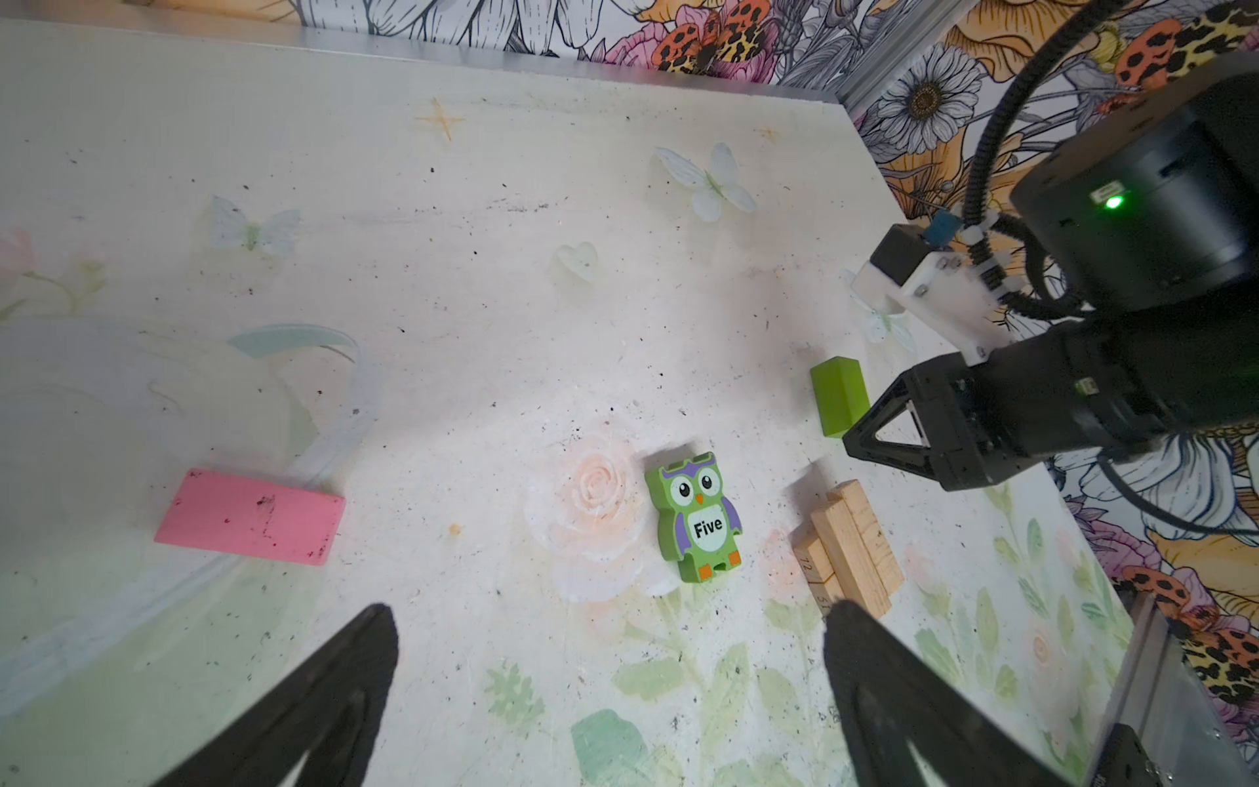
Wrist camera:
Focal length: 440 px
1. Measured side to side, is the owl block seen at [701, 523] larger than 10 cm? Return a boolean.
false
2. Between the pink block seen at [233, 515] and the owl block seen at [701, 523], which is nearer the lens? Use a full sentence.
Of the owl block seen at [701, 523] and the pink block seen at [233, 515], the one in front from the camera's view is the pink block.
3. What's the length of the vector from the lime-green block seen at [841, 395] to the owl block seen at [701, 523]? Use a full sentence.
The real-world distance between the lime-green block seen at [841, 395] and the owl block seen at [701, 523] is approximately 18.0 cm.
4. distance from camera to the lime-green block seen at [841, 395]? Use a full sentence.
Looking through the camera, the lime-green block seen at [841, 395] is about 37.5 cm away.
